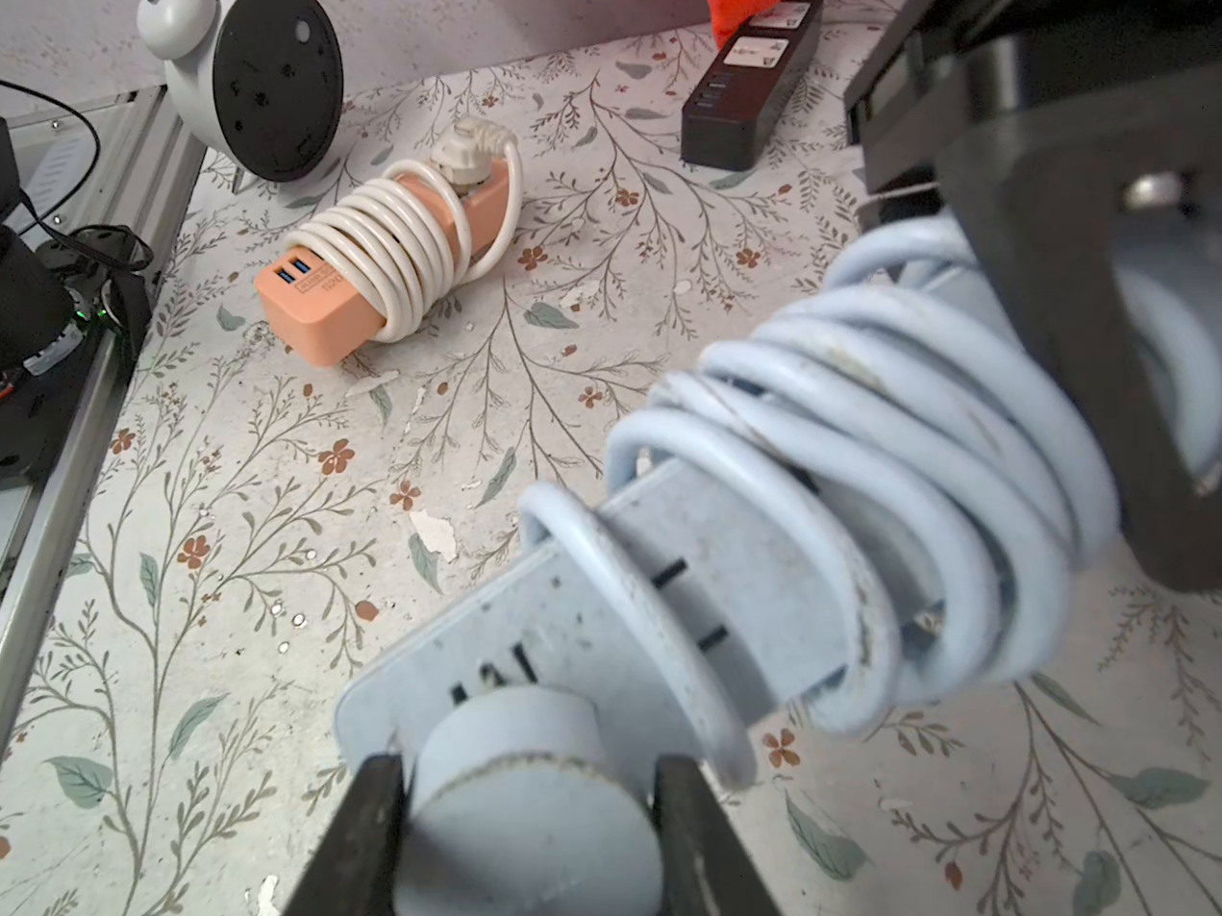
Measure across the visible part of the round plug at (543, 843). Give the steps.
True span ≈ 3.2 cm
Edges: (406, 825), (660, 859)
Span in the image = √((660 - 406)² + (859 - 825)²) = 256 px
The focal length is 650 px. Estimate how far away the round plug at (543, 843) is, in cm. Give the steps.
Distance = focal length · true span / span in the image = 650 · 3.2 / 256 = 8.1 cm
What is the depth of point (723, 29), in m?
0.448
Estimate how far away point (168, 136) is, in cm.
54.7
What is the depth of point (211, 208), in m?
0.475
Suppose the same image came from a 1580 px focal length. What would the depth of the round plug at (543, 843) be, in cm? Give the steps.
Distance = focal length · true span / span in the image = 1580 · 3.2 / 256 = 19.8 cm
